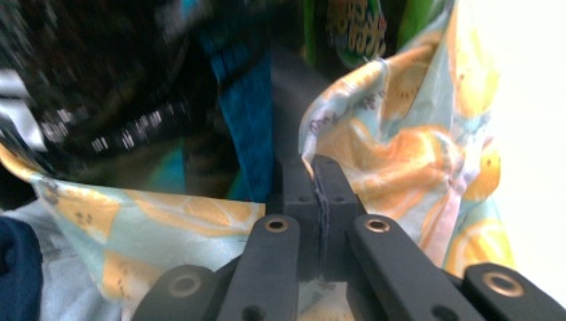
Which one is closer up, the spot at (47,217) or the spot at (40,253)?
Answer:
spot at (40,253)
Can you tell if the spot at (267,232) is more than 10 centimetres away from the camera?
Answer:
no
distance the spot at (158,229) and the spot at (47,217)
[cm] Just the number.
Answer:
31.4
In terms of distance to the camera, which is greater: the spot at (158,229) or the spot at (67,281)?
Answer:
spot at (67,281)
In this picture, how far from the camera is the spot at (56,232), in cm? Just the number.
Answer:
30.7
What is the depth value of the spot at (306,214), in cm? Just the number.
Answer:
8.4
